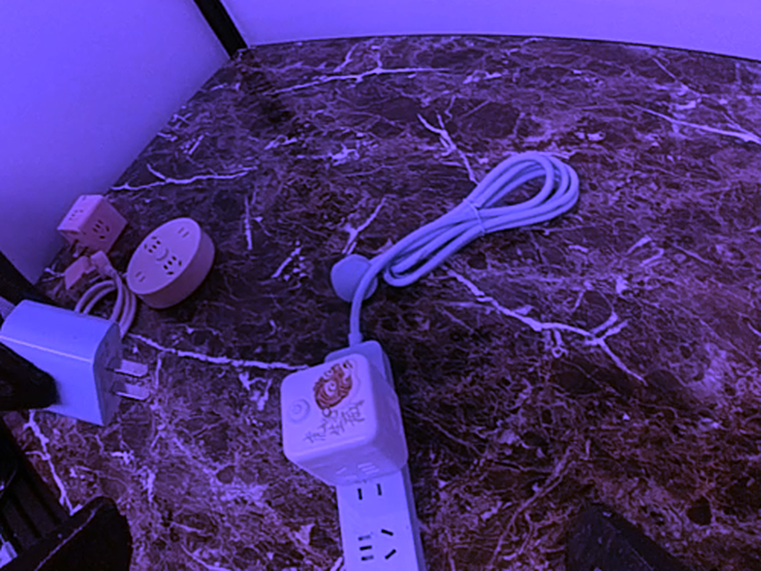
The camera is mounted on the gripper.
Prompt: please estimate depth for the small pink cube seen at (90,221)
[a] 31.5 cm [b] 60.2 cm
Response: b

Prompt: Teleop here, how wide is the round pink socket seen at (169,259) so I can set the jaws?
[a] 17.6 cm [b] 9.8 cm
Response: b

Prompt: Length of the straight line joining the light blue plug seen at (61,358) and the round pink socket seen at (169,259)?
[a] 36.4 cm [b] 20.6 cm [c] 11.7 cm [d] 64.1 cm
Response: a

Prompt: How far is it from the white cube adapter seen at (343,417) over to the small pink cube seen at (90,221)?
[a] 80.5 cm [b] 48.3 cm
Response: b

